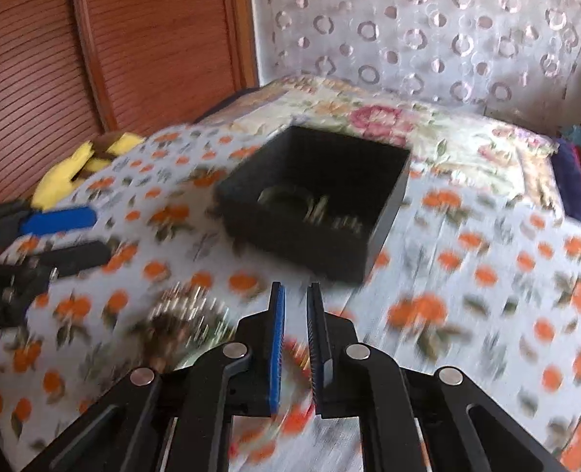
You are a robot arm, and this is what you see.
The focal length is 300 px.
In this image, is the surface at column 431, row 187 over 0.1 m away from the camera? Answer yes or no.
yes

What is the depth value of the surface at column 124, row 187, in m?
approximately 0.342 m

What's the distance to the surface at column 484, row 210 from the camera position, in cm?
approximately 26.1 cm

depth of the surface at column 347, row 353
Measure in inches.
approximately 3.1 in

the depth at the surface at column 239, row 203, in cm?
approximately 21.5 cm

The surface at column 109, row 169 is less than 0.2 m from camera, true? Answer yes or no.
no

